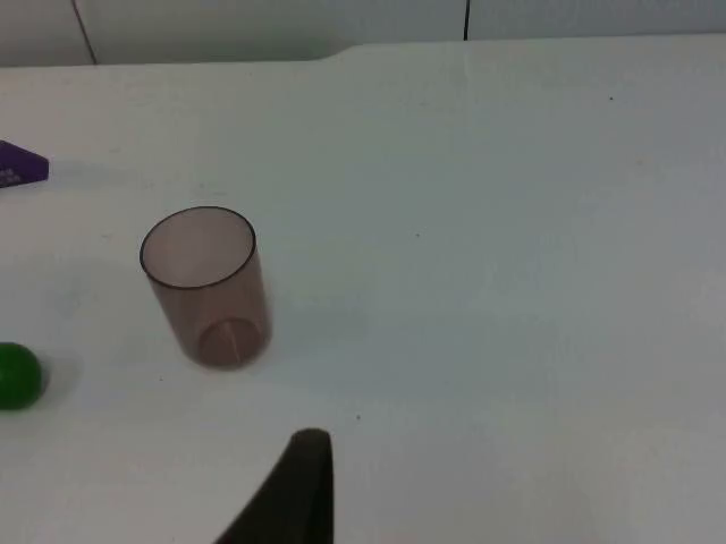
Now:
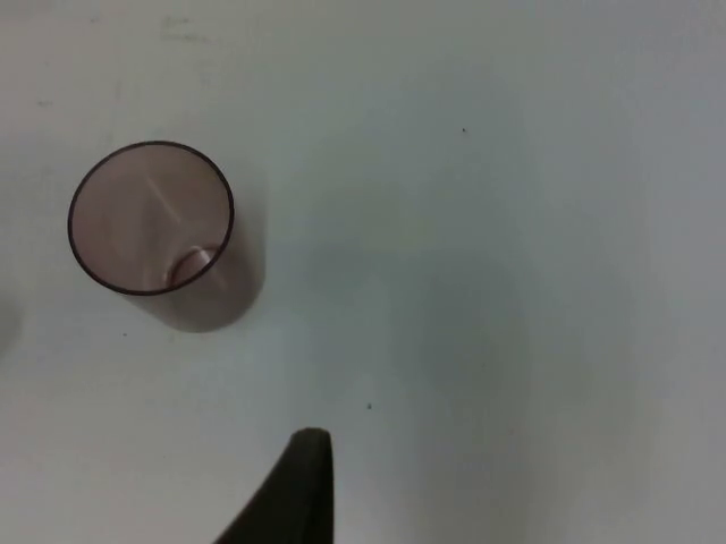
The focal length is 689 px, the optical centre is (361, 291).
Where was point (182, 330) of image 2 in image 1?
[208, 369]
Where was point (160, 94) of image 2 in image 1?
hidden
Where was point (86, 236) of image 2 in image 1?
[152, 263]
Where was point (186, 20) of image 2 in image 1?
[215, 183]
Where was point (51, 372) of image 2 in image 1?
[101, 406]
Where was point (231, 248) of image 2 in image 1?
[255, 265]
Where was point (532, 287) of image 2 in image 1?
[479, 328]
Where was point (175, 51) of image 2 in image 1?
[206, 200]
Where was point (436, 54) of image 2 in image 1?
[395, 194]
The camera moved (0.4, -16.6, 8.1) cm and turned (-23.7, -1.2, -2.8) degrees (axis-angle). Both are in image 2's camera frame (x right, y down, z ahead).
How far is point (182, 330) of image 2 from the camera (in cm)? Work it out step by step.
Same point in image 1: (208, 369)
Lens distortion: small
With the camera's turn undone = (208, 369) rotated by (23.7, 1.2, 2.8) degrees = (221, 70)
Shift in y = 70 - 330 = -260 px
Pixels from centre = 70 - 291 = -221 px
Depth = (focal length * move down - pixels from centre * move ahead) / shift = (689 * (-16.6) - (-221) * 8.1) / (-260) = (-11437.4 - (-1790.1)) / (-260) = -9647.3 / (-260) = 37.1 cm
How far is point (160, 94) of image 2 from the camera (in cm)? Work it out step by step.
Same point in image 1: hidden, so can't triangulate
Depth by eye ≈ 41.9 cm
